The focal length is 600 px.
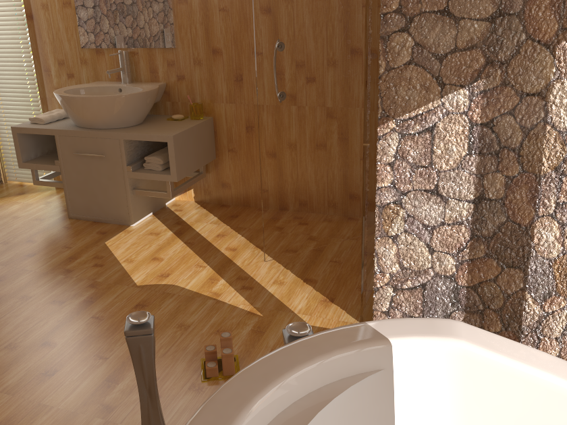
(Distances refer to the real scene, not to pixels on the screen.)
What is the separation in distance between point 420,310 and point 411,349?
1182mm

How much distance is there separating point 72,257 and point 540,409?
261 cm

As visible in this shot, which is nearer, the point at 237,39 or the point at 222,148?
the point at 237,39

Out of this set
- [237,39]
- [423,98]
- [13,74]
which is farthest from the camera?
[13,74]

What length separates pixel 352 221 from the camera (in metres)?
3.20

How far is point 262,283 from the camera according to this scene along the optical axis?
282cm

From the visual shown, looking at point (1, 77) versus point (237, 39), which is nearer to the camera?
point (237, 39)

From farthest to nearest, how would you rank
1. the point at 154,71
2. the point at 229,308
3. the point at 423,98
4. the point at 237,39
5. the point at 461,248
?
the point at 154,71 > the point at 237,39 > the point at 229,308 > the point at 461,248 > the point at 423,98

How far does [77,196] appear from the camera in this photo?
3.63 meters

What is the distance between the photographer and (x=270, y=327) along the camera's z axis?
2.46 m

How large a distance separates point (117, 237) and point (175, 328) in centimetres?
112

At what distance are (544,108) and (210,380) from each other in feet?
4.70

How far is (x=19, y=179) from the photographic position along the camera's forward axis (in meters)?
4.42

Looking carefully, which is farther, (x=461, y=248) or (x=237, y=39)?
(x=237, y=39)

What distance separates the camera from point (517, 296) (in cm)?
211

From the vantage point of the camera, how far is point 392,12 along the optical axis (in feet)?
6.32

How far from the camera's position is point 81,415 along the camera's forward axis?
1.98 m

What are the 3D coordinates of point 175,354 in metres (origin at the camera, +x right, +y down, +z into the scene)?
(-0.42, 0.55, 2.29)

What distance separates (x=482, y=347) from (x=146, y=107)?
280 cm

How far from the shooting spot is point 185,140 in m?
3.39

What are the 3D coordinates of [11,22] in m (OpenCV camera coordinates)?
(-1.83, -1.28, 3.97)

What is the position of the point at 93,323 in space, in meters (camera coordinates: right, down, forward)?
(-0.81, 0.47, 2.52)

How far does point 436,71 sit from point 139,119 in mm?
2070
